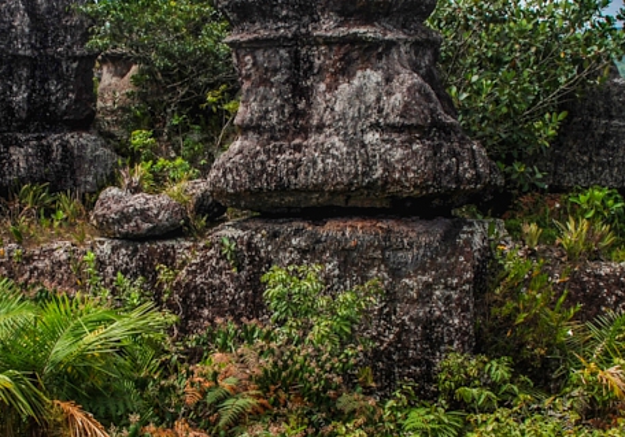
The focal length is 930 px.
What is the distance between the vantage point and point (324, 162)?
802cm

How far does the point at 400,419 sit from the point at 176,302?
2424 millimetres

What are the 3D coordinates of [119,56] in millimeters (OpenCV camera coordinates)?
(-2478, -2075, 11881)

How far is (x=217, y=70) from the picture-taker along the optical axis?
11.4 meters

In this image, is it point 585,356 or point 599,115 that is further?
point 599,115

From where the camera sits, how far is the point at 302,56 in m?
8.32

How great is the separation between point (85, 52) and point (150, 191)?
226 centimetres

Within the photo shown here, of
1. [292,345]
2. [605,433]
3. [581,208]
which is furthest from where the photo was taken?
[581,208]

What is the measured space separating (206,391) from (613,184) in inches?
218

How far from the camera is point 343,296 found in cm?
733

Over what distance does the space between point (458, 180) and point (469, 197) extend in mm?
483

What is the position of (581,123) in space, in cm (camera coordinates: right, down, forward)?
(293, -103, 1033)

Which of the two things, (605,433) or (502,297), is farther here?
(502,297)

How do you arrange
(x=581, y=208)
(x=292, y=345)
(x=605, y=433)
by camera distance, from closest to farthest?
(x=605, y=433), (x=292, y=345), (x=581, y=208)

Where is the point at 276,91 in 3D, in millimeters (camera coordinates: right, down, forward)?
(-331, -1142, 8366)

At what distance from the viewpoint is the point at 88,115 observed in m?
11.1

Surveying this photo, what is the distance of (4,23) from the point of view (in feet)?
34.6

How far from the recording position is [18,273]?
8884mm

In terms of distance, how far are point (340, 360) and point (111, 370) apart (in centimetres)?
175

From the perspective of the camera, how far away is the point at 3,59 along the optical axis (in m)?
10.6

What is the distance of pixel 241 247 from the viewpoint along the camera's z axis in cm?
832

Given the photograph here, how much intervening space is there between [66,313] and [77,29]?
4.89 meters
